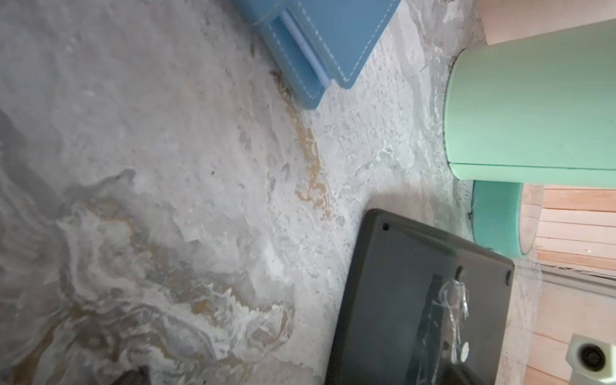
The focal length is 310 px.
Is the point at (241, 269) more in the foreground than the point at (121, 68)?
no
Calculate the distance from the point at (57, 94) to the point at (247, 356). Use a full sentence.
The actual distance between the point at (57, 94) and the point at (247, 356) is close to 0.108 m.
I need to know: is the point at (563, 341) nearer the camera than the point at (185, 16) is?
no
Which one is less deep in the scene, the point at (283, 127) or the point at (57, 94)? Use a full sentence.
When the point at (283, 127) and the point at (57, 94) are compared by distance to the camera, the closer is the point at (57, 94).
What depth does the camera see the point at (247, 356) at? Use a full sentence.
The camera sees the point at (247, 356) at a depth of 0.129 m.
I'd like to know the distance between the point at (185, 16) and the point at (563, 341). Use a full sentence.
The point at (185, 16) and the point at (563, 341) sit about 0.923 m from each other.
